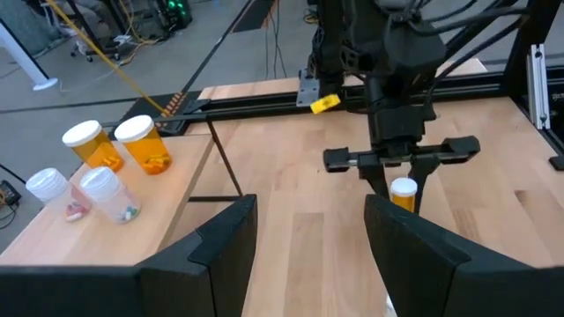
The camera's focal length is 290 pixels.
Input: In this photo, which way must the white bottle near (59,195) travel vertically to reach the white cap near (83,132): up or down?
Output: Up
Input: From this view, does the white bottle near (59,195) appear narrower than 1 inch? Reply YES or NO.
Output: NO
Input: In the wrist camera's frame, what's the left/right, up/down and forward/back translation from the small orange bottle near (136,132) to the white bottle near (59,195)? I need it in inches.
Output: 2.8 inches to the left, then 2.8 inches down, then 1.0 inches back
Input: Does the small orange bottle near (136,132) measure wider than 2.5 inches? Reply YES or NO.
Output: NO
